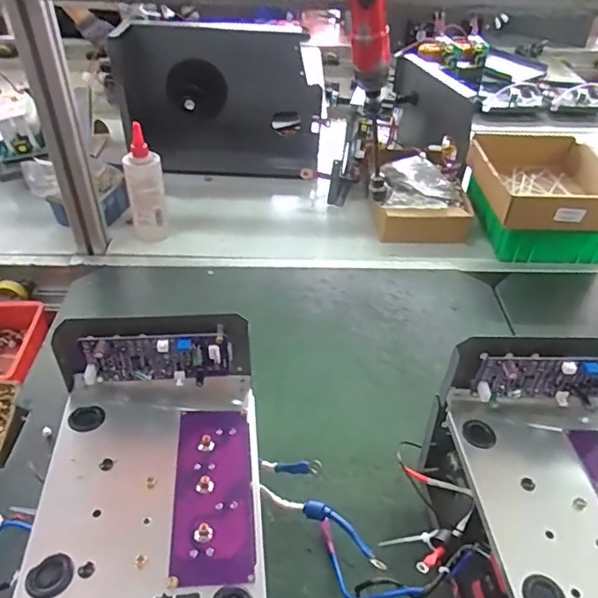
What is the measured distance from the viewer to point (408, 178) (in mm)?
875

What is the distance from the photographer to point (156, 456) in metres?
0.399

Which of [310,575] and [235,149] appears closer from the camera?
[310,575]

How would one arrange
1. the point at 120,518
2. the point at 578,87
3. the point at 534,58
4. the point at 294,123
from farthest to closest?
the point at 534,58
the point at 578,87
the point at 294,123
the point at 120,518

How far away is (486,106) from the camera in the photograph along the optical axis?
1228 mm

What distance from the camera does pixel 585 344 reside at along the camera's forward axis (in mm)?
419

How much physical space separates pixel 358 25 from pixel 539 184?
44.8cm

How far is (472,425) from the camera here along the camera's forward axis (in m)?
0.421

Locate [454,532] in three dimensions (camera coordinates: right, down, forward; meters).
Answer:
(0.131, 0.196, 0.451)

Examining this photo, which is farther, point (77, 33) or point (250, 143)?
point (77, 33)

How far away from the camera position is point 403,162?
0.895 meters

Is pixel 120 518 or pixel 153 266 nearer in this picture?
pixel 120 518

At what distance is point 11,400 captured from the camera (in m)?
0.639

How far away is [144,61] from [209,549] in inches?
32.56

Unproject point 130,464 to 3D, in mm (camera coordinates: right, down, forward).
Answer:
(-123, 121, 393)

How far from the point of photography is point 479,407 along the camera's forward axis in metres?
0.448

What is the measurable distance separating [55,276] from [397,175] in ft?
1.837

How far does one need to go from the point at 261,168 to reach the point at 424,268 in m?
0.420

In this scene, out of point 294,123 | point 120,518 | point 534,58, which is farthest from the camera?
point 534,58

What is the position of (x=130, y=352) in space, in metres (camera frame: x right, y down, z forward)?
(-0.131, 0.042, 0.418)

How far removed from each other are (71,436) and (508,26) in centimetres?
168.6

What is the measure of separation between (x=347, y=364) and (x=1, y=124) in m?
0.705

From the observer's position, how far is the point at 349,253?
834 millimetres
